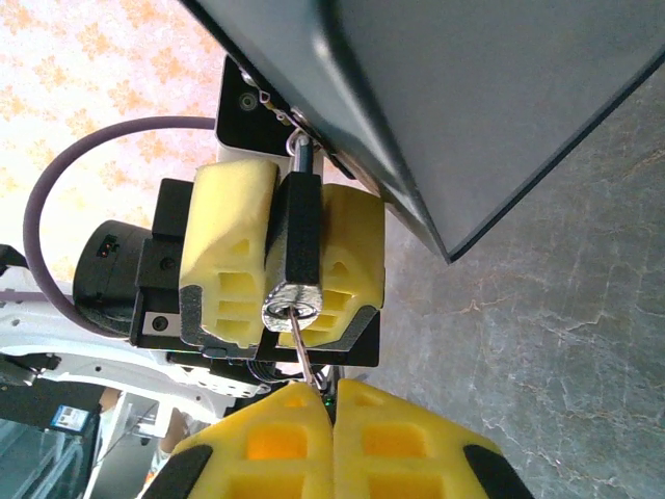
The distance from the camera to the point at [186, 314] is 0.12 m.
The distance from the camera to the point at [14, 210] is 0.75 m.
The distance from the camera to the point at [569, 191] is 0.20 m.
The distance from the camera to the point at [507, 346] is 0.22 m.
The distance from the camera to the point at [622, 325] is 0.15 m.
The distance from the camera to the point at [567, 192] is 0.20 m.
